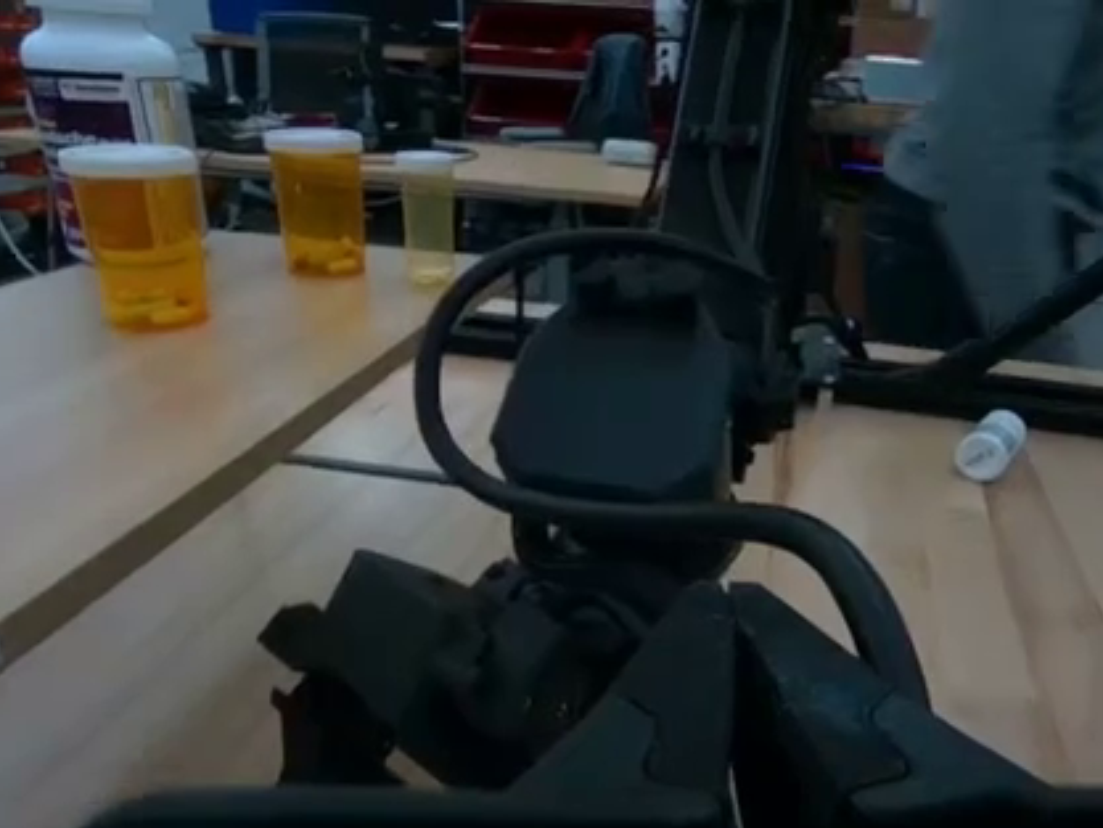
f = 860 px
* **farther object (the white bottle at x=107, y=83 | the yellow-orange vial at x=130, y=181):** white bottle
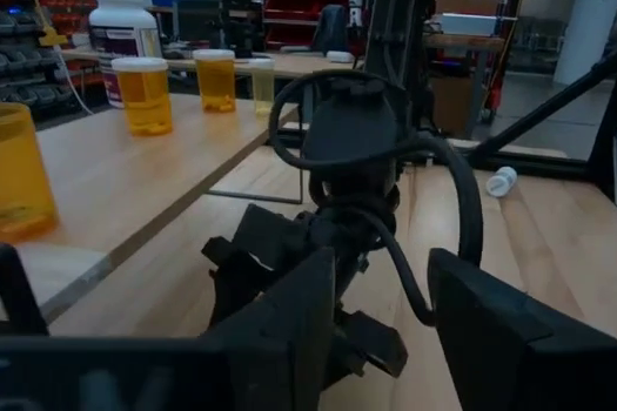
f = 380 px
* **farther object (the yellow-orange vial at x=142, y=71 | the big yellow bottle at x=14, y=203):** yellow-orange vial
